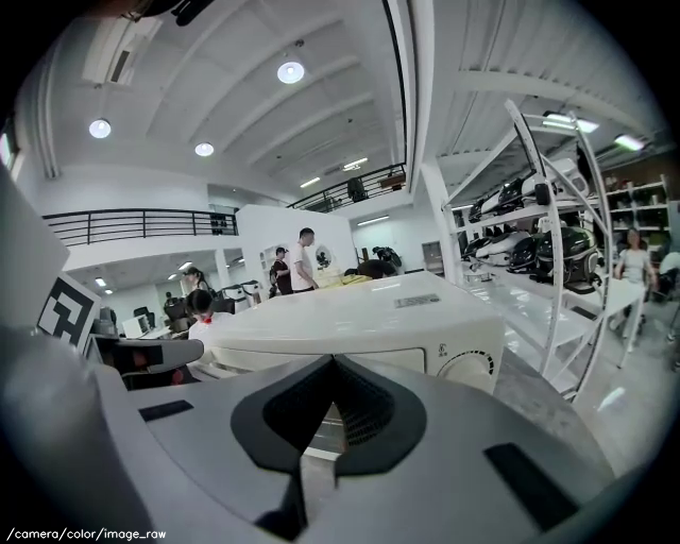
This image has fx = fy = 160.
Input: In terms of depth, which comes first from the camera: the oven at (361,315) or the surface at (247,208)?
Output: The oven at (361,315).
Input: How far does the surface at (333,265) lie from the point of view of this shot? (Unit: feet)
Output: About 11.8 feet.
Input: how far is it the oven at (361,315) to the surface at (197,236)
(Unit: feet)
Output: About 16.8 feet.
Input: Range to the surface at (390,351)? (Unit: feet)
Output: About 0.4 feet.
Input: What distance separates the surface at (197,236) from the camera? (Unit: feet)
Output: About 11.3 feet.
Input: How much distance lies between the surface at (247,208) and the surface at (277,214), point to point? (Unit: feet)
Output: About 3.9 feet.
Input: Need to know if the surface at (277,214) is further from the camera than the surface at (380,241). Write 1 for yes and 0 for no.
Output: 0
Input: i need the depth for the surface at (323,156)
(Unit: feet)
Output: About 15.6 feet.
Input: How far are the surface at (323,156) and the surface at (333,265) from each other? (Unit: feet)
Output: About 13.3 feet.
